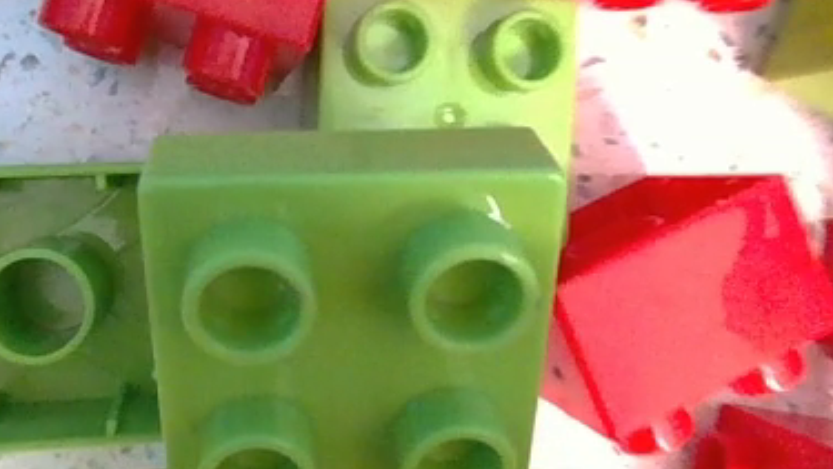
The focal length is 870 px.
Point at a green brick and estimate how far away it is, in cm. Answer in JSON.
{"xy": [347, 318], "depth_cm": 6.9}
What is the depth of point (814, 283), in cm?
9.8
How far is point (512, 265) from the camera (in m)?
0.06
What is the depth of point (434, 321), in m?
0.07
